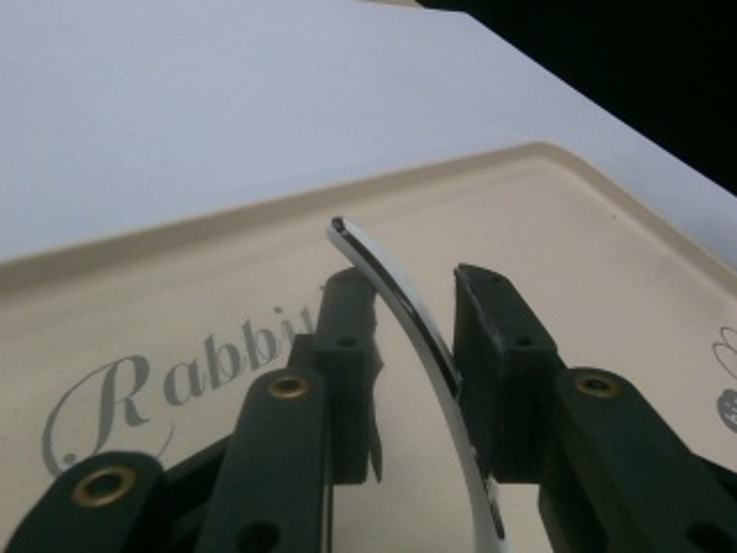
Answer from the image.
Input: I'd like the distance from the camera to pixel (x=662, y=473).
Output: 5.5 centimeters.
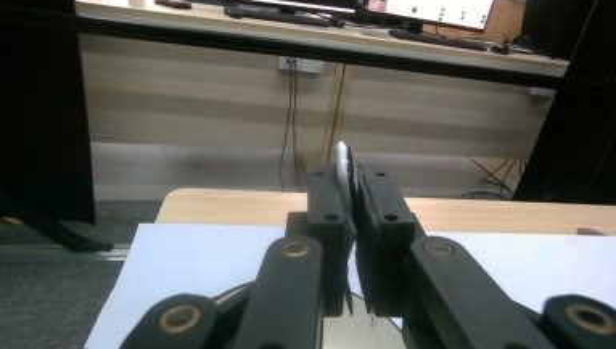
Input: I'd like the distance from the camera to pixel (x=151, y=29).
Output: 84.2 centimeters.
